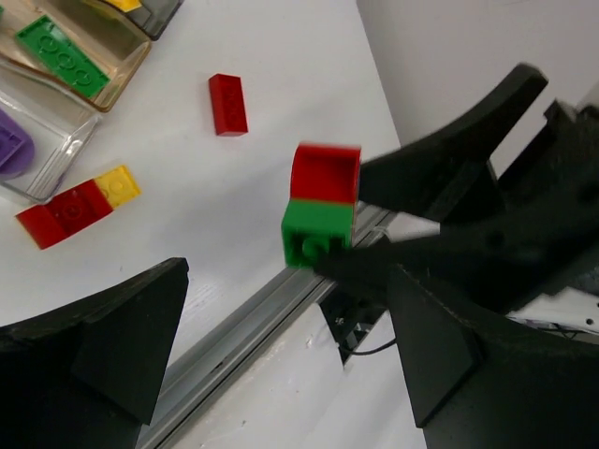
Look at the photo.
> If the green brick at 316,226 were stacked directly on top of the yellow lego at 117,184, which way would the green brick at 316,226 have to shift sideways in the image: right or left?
left
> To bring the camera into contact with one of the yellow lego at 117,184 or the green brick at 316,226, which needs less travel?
the green brick
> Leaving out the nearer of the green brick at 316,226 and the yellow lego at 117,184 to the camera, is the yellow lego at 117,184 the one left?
yes
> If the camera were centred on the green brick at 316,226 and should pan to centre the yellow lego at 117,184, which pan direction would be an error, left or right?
right
